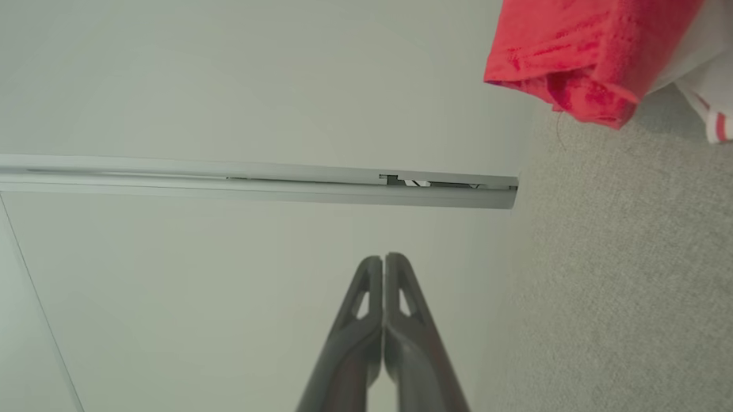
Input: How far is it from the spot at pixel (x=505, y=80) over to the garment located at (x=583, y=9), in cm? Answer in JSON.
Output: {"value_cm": 6.5}
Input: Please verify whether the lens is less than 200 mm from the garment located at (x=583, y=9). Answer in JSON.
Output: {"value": true}
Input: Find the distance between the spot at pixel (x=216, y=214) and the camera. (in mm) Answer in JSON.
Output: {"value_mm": 784}
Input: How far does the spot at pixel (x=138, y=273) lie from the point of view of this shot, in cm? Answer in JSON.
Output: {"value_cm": 83.9}
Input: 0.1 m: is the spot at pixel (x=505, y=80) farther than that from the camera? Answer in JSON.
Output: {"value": true}
